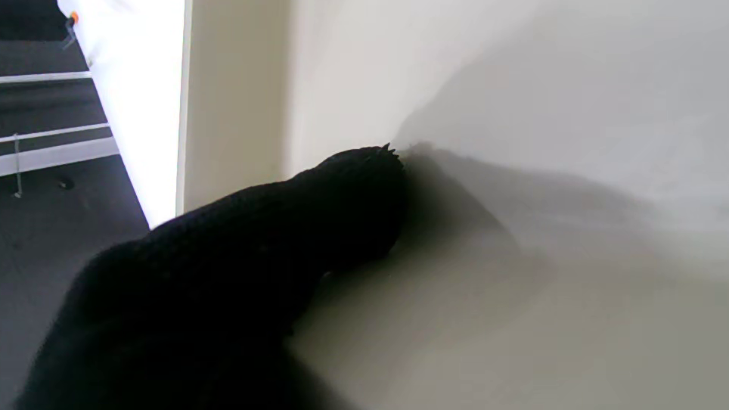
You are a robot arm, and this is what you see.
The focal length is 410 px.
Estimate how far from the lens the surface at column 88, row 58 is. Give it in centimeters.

90.5 cm

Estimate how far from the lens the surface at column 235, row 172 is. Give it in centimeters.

15.9 cm

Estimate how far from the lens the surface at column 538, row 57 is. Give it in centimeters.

9.9 cm

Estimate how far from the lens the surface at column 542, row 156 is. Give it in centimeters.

9.9 cm

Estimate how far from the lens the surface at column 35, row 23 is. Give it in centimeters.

298.1 cm

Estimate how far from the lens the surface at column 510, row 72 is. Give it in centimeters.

10.3 cm

